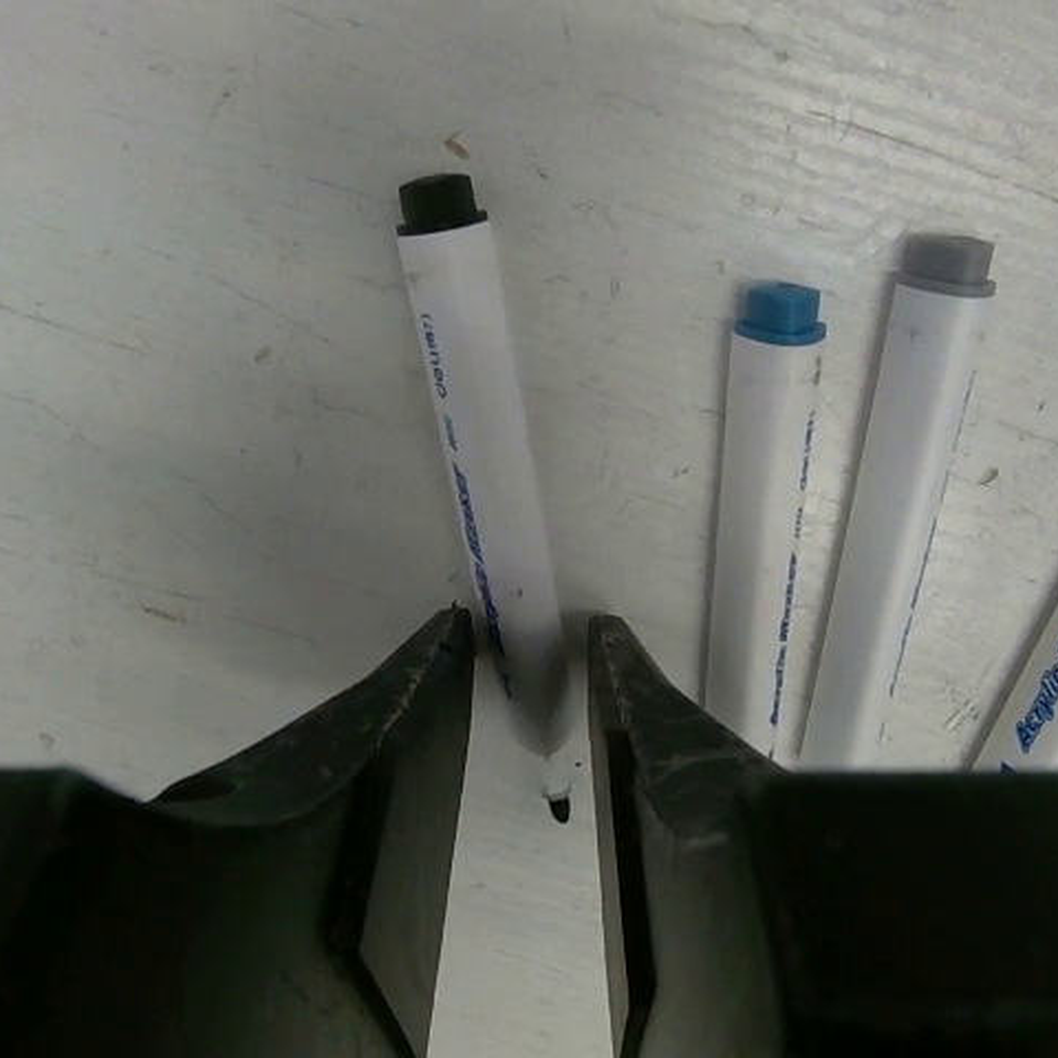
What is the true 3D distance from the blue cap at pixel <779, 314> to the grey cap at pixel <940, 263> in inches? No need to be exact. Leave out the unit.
1

